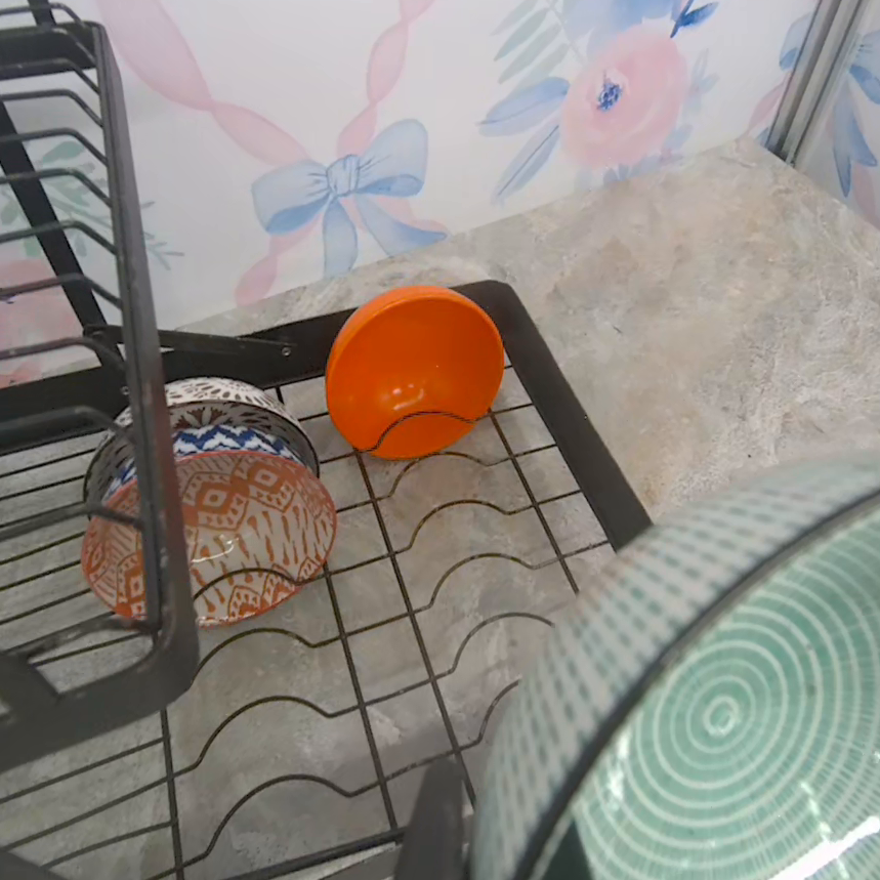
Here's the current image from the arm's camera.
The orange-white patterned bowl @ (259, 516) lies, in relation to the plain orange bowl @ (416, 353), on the left side of it in the image.
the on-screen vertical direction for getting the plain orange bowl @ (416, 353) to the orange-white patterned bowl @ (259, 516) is down
